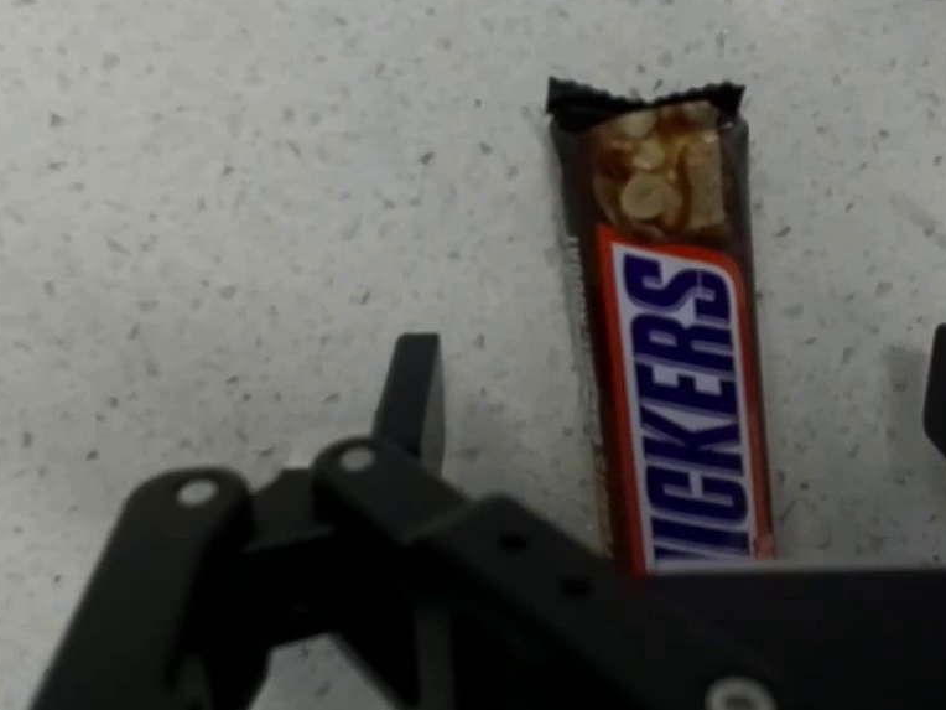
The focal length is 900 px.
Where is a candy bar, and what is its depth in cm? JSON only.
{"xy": [658, 249], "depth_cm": 15.1}
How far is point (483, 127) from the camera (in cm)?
16.8
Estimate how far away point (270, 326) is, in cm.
17.3
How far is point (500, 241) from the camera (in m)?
0.17
